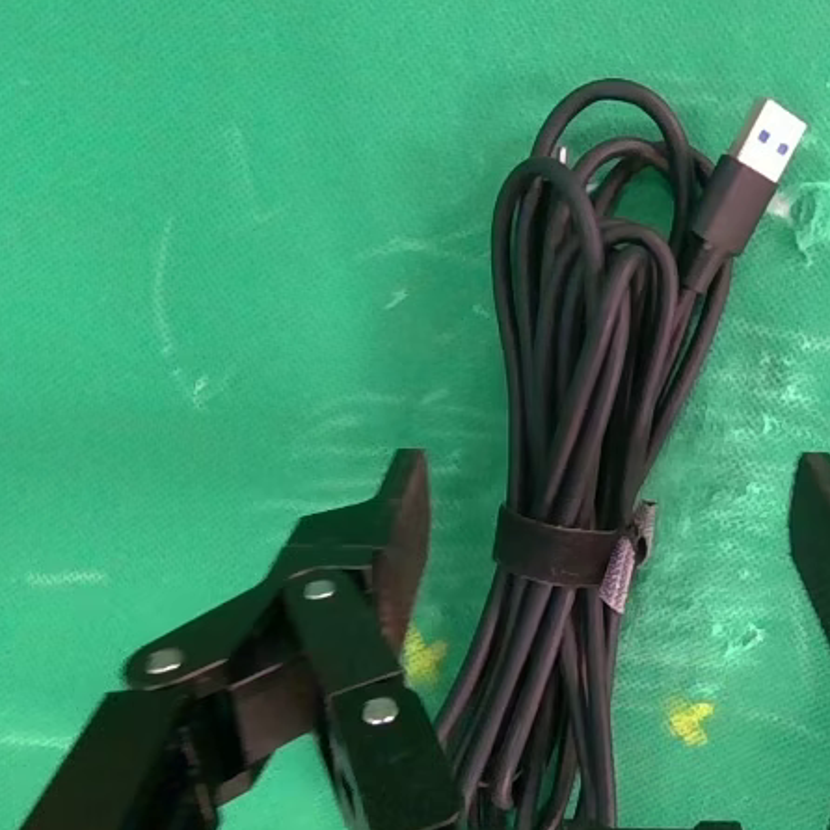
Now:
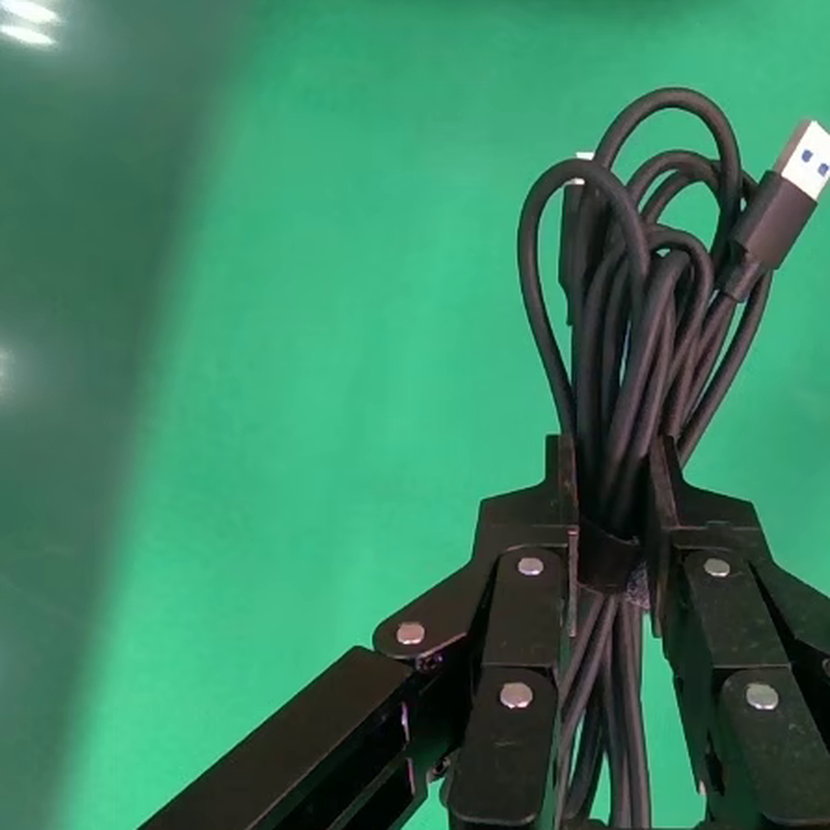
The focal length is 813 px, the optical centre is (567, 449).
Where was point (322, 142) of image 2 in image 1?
out of view
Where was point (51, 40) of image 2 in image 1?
out of view
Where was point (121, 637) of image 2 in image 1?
out of view
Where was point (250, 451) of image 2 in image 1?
out of view
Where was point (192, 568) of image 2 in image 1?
out of view
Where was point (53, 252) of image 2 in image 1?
out of view
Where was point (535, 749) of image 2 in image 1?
on the gripper
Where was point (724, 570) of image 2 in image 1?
on the gripper
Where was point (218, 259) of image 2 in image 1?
out of view
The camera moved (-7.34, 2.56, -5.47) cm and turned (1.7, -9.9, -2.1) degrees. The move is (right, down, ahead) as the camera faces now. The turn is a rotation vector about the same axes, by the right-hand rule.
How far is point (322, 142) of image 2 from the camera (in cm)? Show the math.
Same point in image 1: out of view, so can't triangulate
Depth by eye ≈ 25.7 cm
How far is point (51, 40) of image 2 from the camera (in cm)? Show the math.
Same point in image 1: out of view, so can't triangulate
Depth by eye ≈ 27.2 cm
